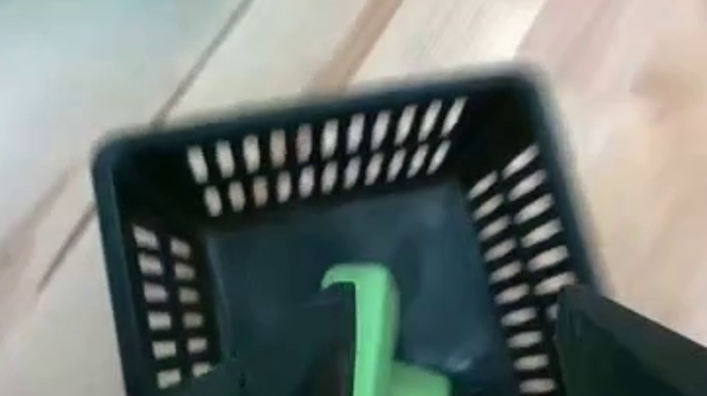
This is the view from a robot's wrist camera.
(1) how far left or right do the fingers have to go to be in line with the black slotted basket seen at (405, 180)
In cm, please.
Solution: left 0.9 centimetres
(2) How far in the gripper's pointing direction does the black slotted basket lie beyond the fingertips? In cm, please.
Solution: 9.5 centimetres
